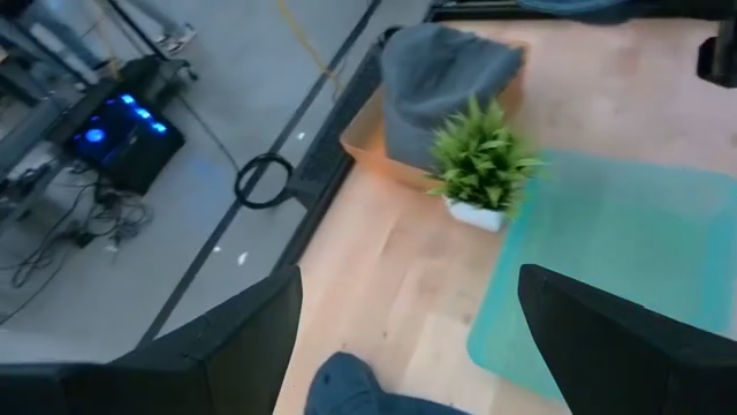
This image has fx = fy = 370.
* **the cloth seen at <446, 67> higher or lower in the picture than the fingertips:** higher
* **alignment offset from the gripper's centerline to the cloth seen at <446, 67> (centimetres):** right 8.6; up 6.6
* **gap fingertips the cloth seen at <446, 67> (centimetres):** 43.9
